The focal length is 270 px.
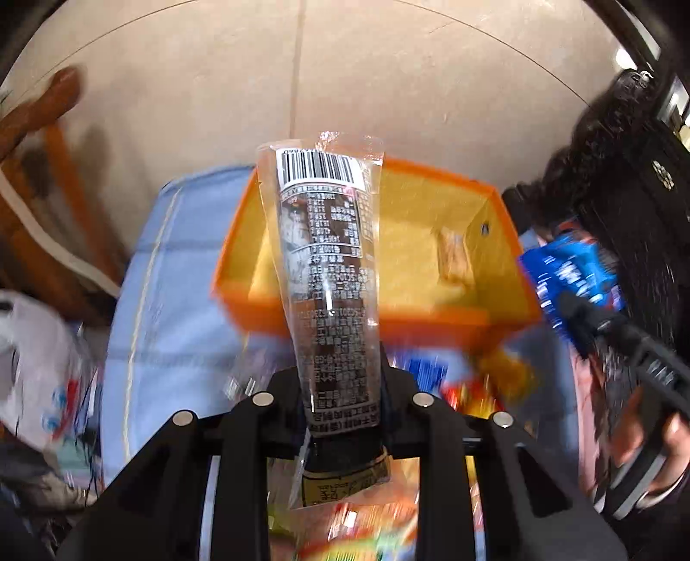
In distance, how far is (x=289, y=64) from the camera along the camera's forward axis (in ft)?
0.829

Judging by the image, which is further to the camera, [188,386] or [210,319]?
[210,319]

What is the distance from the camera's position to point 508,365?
26.7cm

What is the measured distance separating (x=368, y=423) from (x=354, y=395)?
1.2 centimetres

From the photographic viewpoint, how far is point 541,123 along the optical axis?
0.309 metres

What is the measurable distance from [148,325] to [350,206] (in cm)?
32.1

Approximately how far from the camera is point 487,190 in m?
0.337

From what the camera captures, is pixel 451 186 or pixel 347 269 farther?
pixel 451 186

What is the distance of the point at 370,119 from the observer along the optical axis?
0.343 metres

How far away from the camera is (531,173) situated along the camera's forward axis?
416 mm

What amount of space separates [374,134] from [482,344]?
1.122ft

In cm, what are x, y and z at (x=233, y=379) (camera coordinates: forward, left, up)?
(26.8, 12.4, -10.7)

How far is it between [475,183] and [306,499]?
1.311 ft

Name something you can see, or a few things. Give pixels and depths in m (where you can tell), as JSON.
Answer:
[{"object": "white plastic bag", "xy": [35, 363]}, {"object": "long clear-wrapped dark snack bar", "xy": [328, 276]}, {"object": "orange box", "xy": [417, 325], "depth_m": 0.232}, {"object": "blue cloth", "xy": [173, 281], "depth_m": 0.310}]

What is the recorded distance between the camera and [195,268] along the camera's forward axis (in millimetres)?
324

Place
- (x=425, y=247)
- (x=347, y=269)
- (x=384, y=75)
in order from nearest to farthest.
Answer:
1. (x=347, y=269)
2. (x=384, y=75)
3. (x=425, y=247)

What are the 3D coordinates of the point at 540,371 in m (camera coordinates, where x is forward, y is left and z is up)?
(0.325, -0.319, -0.140)

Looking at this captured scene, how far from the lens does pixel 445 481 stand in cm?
4.5
